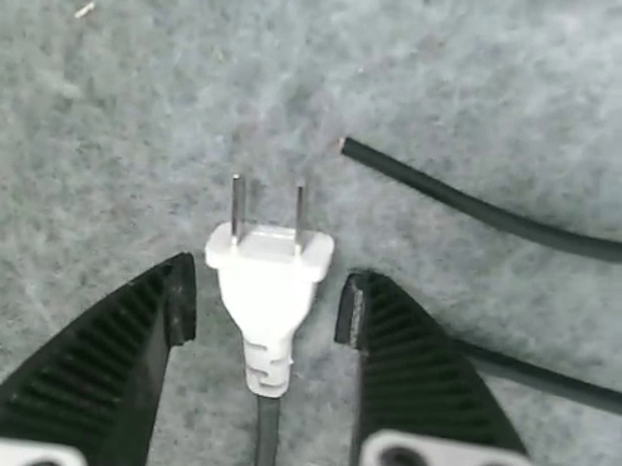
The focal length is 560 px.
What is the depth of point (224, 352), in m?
0.135
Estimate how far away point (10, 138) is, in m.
0.120
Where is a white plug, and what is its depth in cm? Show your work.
Pixel: (272, 268)
Opposite edges: (214, 268), (311, 301)
Apparent size = √((311 - 214)² + (301 - 268)²) = 102 px
Actual size ≈ 2.1 cm
Depth = focal length · actual size / apparent size = 560 · 2.1 / 102 = 11.5 cm
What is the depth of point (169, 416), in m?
0.145
